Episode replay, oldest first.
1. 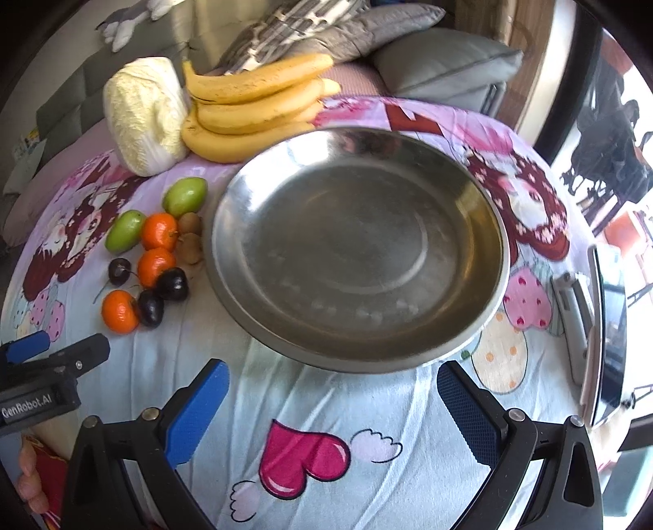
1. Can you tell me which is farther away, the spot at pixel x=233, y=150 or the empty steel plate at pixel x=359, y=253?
The spot at pixel x=233, y=150
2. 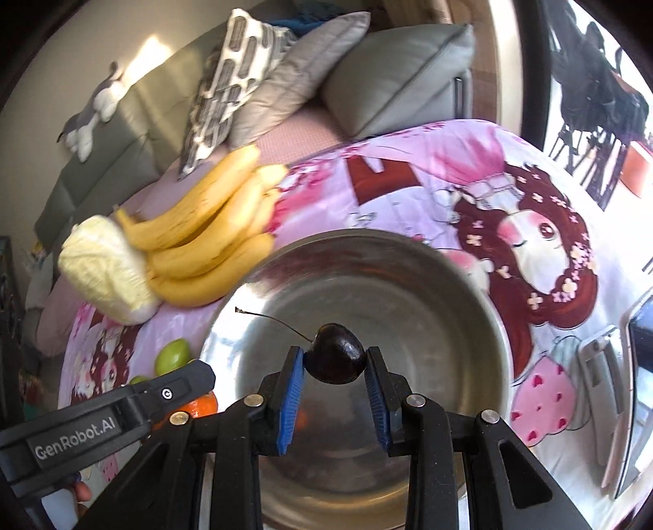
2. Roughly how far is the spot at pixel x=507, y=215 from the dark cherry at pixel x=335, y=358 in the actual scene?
About 21.0 centimeters
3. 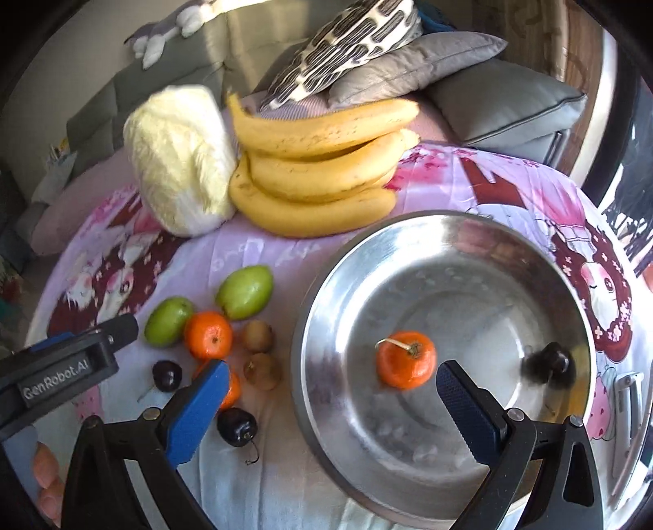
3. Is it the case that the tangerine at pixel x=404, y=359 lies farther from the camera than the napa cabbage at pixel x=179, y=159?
No
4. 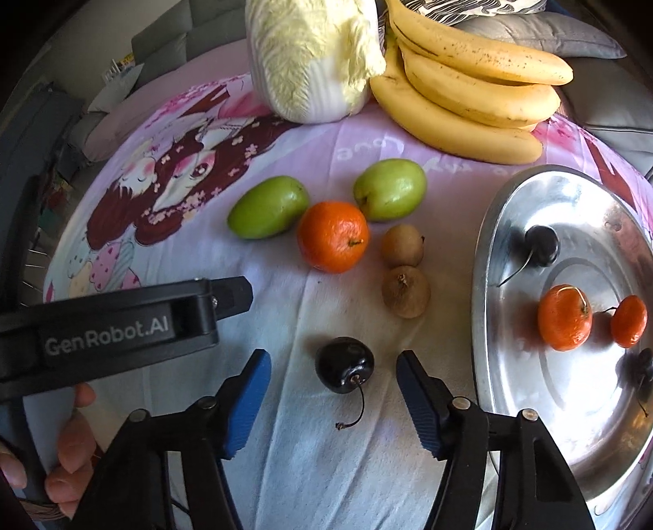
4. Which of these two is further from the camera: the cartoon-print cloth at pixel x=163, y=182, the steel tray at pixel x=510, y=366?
The cartoon-print cloth
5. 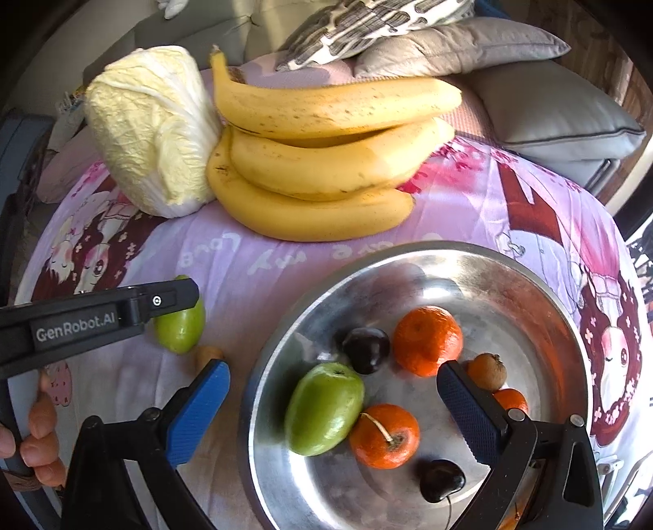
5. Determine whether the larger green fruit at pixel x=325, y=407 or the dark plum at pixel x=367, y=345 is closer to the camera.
The larger green fruit
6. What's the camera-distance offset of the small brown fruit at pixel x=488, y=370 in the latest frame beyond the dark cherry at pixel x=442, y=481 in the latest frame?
About 2.2 centimeters
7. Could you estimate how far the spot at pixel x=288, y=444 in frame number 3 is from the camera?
About 13.9 centimeters
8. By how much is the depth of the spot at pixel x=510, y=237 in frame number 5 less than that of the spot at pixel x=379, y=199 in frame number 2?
7.7 centimeters
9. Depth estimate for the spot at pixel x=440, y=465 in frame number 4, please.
About 9.4 centimeters
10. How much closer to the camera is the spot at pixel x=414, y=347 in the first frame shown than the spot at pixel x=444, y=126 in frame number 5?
3.0 centimeters
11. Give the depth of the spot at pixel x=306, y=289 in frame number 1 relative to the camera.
About 17.5 centimeters
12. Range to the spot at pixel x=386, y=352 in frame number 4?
About 12.3 centimeters
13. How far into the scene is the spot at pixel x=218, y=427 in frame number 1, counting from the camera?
About 12.7 centimeters
